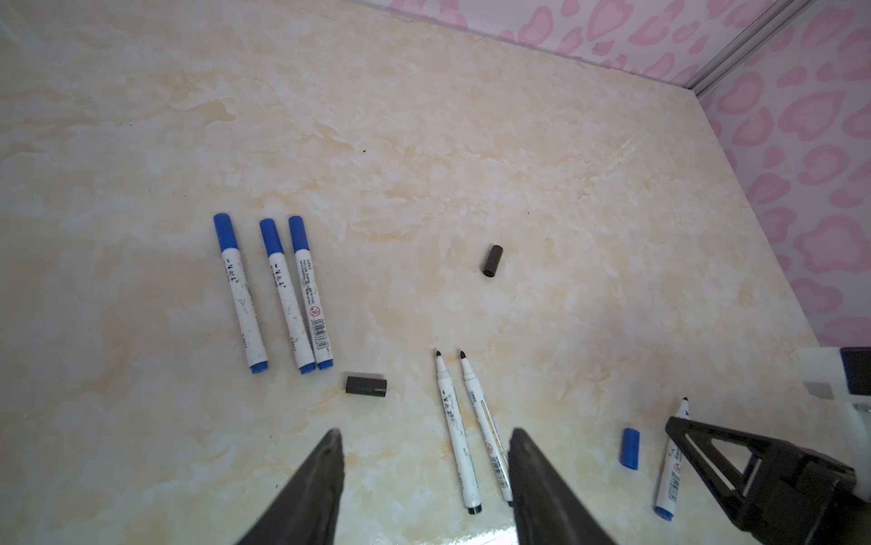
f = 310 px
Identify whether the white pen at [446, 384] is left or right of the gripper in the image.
right

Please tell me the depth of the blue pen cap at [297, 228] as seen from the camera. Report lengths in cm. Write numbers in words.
twenty-nine centimetres

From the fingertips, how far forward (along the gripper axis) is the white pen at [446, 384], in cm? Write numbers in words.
fourteen centimetres

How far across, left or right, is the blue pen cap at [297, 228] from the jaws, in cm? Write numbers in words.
left twelve centimetres

